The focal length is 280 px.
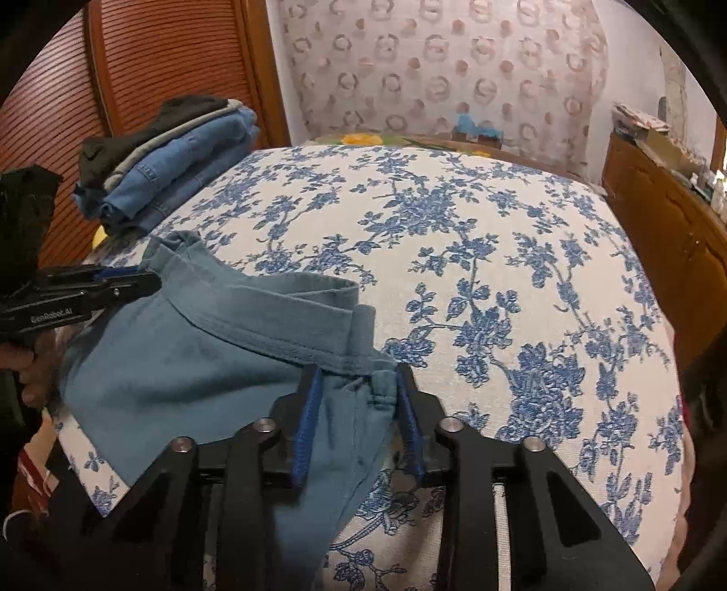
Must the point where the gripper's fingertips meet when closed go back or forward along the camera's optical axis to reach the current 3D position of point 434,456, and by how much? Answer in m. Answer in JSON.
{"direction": "back", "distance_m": 0.063}

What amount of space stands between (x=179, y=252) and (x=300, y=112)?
2.30m

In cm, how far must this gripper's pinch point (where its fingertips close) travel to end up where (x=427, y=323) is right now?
4.9

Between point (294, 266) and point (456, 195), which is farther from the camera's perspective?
point (456, 195)

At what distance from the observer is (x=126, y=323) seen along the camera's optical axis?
0.15 m

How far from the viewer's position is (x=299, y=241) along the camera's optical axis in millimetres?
212

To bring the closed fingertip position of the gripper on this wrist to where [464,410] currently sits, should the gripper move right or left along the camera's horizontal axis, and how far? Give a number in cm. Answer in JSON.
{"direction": "right", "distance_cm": 4.8}

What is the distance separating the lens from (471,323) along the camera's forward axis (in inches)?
5.71

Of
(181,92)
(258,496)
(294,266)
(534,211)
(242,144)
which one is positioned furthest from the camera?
(181,92)

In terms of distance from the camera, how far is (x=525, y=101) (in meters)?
1.23

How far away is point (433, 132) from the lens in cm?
169.3

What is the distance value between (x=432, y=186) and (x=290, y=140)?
228.1 cm

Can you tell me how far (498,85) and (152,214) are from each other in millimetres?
2014

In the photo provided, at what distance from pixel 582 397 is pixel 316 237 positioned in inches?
8.23

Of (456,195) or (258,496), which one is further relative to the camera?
(456,195)

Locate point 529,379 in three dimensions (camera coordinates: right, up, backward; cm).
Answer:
(8.8, -3.9, -11.8)

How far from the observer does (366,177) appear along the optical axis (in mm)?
280

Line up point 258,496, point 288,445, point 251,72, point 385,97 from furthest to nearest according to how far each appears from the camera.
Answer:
point 385,97, point 251,72, point 288,445, point 258,496

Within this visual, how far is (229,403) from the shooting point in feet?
0.38

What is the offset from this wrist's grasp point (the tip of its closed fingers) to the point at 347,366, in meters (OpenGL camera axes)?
(-0.005, 0.008, 0.010)

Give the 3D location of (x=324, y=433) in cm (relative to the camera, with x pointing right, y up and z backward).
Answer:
(-1.3, -5.4, -10.5)

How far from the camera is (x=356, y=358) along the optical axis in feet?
0.40

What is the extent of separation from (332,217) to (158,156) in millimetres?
246

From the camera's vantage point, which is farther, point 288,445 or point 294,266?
point 294,266

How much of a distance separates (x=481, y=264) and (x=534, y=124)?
196.4 centimetres

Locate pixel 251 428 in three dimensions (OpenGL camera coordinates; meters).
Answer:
(-0.031, -0.037, -0.072)

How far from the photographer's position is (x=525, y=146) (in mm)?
1453
